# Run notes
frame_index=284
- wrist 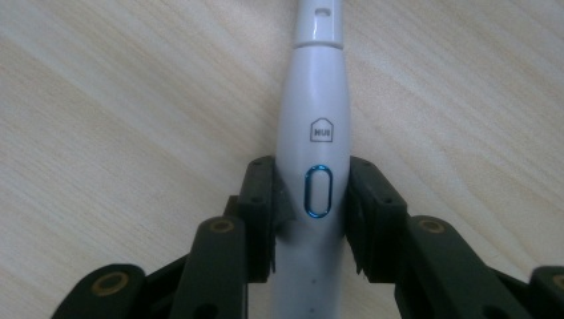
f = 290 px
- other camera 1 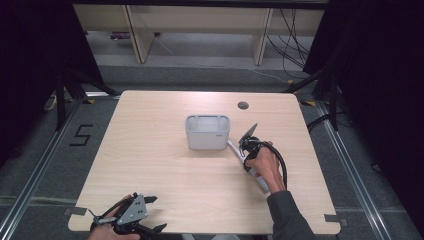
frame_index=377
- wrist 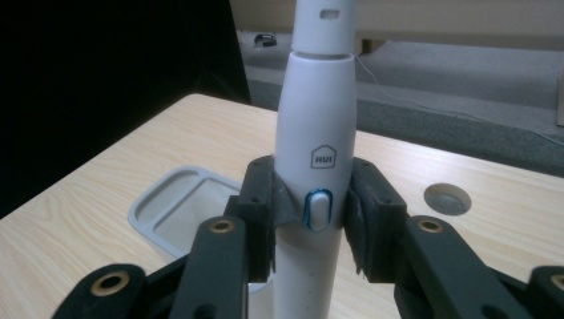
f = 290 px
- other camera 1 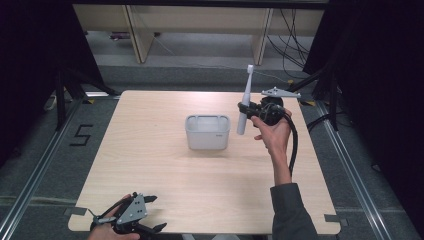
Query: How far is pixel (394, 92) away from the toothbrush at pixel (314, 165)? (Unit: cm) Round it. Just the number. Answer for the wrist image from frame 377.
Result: 178
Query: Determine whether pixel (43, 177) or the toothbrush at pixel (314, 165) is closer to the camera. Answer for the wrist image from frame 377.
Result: toothbrush at pixel (314, 165)
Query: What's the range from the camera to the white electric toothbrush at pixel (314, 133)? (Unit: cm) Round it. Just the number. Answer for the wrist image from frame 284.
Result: 8
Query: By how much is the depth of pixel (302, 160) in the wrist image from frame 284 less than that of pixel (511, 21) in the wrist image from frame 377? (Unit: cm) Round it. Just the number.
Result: 110
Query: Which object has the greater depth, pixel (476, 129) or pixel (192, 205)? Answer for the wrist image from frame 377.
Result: pixel (476, 129)
